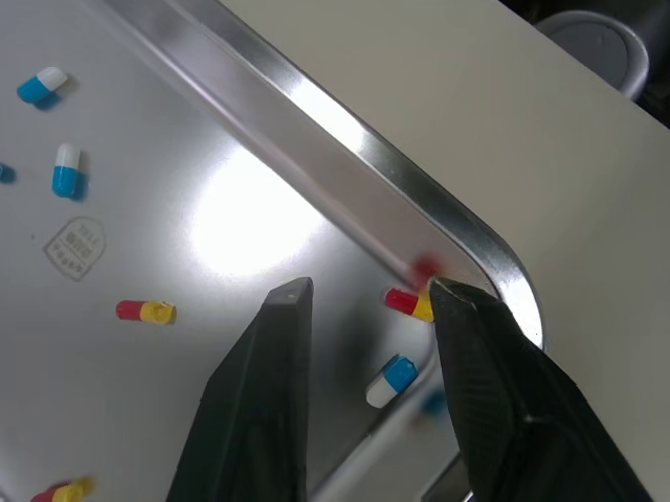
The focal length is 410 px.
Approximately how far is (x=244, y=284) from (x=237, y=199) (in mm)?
33

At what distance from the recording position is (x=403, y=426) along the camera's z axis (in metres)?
0.139

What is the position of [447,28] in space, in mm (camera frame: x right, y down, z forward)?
(44, -88, 162)

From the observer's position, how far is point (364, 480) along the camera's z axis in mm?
138

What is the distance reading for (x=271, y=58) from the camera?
0.455ft

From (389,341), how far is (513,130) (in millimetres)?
94

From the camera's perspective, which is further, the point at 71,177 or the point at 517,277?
the point at 71,177

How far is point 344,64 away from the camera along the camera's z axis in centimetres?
16.2

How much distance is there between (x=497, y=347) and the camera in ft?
0.223

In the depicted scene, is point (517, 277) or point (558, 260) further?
point (558, 260)

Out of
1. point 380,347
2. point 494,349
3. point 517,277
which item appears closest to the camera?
point 494,349

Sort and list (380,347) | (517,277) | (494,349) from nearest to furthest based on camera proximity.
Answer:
1. (494,349)
2. (517,277)
3. (380,347)

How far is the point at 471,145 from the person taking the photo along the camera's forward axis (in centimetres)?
15.8

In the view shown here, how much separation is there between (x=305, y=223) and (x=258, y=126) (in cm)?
4.2

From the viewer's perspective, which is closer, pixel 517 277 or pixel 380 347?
pixel 517 277

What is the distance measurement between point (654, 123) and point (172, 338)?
0.200 metres

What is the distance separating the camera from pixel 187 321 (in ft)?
0.507

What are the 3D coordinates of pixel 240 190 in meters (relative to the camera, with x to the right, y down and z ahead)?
(-0.037, -0.023, 0.157)

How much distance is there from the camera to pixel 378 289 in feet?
0.494

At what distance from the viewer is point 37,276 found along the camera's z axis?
159 millimetres

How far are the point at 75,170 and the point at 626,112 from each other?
21.4cm

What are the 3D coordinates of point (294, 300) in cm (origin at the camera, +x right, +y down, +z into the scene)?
(-0.9, 1.0, 8.5)

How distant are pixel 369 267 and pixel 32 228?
0.133 meters
